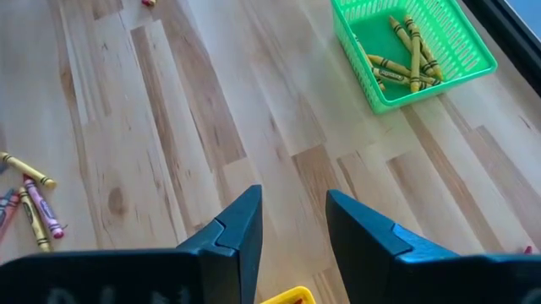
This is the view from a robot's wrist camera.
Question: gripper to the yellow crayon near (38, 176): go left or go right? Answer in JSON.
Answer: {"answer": "left"}

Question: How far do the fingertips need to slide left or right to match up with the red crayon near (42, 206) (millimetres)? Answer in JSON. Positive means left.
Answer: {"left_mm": 270}

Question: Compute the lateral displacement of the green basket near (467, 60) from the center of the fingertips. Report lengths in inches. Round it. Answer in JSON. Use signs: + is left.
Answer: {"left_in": -7}

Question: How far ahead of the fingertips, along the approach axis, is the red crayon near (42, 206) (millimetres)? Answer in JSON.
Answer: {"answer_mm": 165}

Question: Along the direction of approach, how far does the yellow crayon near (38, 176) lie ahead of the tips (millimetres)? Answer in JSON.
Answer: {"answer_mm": 184}

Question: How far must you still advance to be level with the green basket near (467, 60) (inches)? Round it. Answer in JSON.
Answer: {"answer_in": 8}

